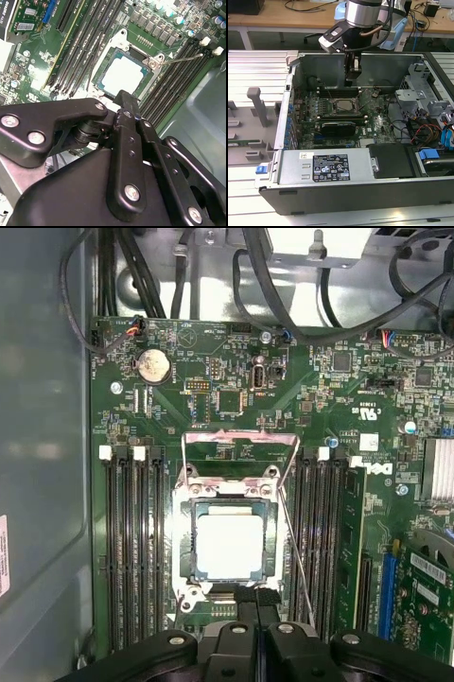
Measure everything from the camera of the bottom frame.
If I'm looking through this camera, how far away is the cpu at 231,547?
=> About 24.9 centimetres from the camera.
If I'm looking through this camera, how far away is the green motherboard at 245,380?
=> About 24.8 centimetres from the camera.
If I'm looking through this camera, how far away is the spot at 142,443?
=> About 24.7 centimetres from the camera.
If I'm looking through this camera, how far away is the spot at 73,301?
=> About 21.4 centimetres from the camera.
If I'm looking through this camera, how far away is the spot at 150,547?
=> About 25.3 centimetres from the camera.
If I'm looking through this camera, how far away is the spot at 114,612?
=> About 25.6 centimetres from the camera.
